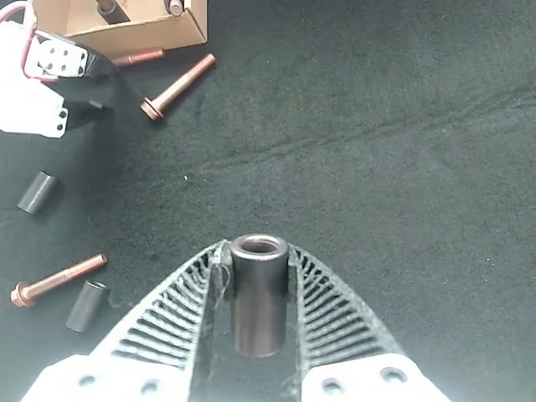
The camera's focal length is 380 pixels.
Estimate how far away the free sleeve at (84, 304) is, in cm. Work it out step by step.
Physical span ≈ 1.6 cm
Opposite edges: (76, 300), (95, 311)
Apparent span = √((95 - 76)² + (311 - 300)²) = 22 px
Distance = focal length · physical span / apparent span = 380 · 1.6 / 22 = 27.6 cm
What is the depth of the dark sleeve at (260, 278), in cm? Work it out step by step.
Physical span ≈ 4.2 cm
Opposite edges: (260, 234), (260, 357)
Apparent span = 357 - 234 = 123 px
Distance = focal length · physical span / apparent span = 380 · 4.2 / 123 = 13.0 cm
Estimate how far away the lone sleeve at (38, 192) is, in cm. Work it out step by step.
Physical span ≈ 3.4 cm
Opposite edges: (26, 211), (50, 175)
Apparent span = √((50 - 26)² + (211 - 175)²) = 43 px
Distance = focal length · physical span / apparent span = 380 · 3.4 / 43 = 30.0 cm
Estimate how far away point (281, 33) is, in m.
0.321
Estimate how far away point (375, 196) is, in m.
0.267
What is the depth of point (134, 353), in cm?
8.4
